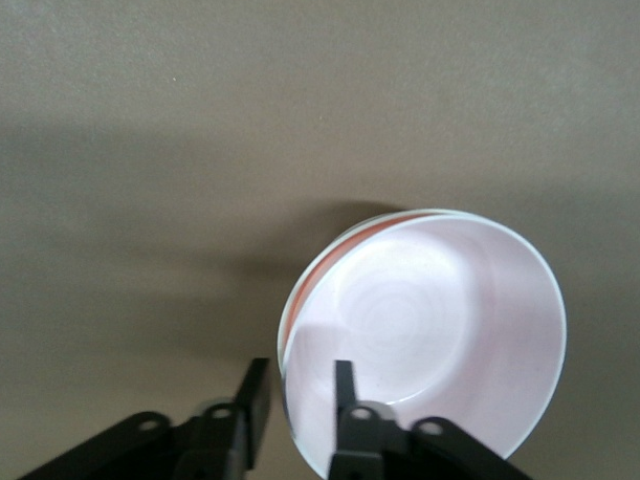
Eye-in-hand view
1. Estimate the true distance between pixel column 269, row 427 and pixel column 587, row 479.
19.0 centimetres
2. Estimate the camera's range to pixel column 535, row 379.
16.0 centimetres
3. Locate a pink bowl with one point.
column 439, row 326
